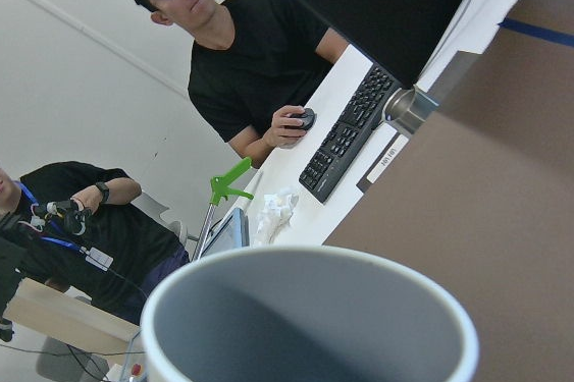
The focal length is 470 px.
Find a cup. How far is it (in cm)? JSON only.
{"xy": [284, 348], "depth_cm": 16.0}
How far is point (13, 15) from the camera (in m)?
2.169
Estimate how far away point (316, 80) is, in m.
1.413
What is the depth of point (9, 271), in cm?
129.2
